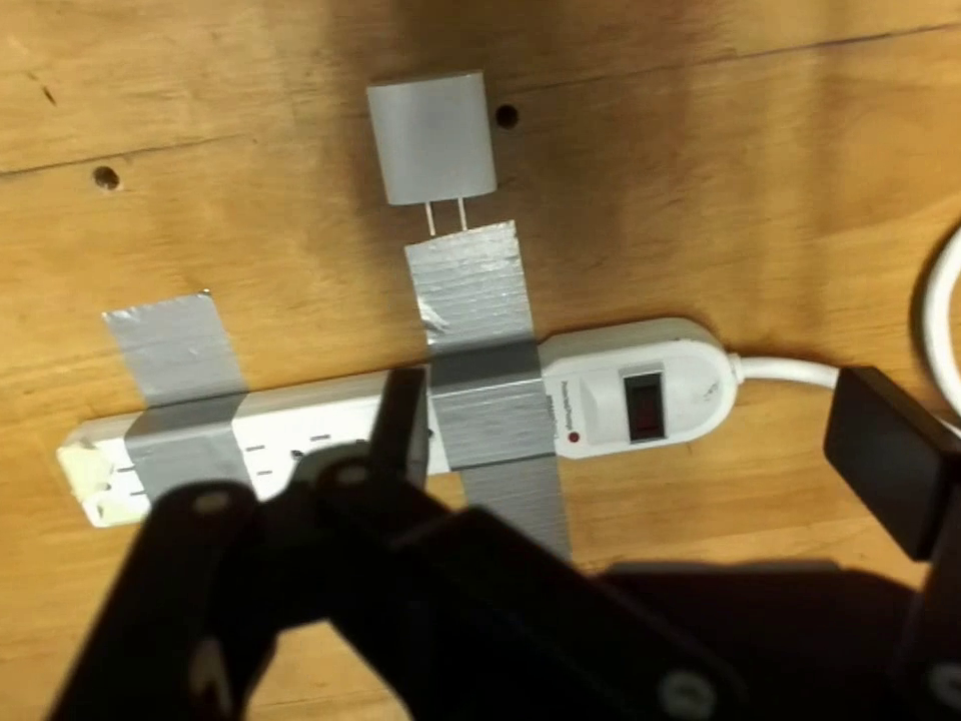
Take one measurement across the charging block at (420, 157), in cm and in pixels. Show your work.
Physical size ≈ 4.0 cm
Edges: (380, 164), (492, 146)
Size in the image = √((492 − 380)² + (164 − 146)²) = 113 px
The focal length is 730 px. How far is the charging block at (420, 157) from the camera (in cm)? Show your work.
Distance = focal length × physical size / size in the image = 730 × 4.0 / 113 = 25.8 cm
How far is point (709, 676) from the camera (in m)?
0.07
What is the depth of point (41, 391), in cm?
32.7
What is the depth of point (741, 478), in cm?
36.1
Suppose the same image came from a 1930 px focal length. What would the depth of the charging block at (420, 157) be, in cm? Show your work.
Distance = focal length × physical size / size in the image = 1930 × 4.0 / 113 = 68.3 cm
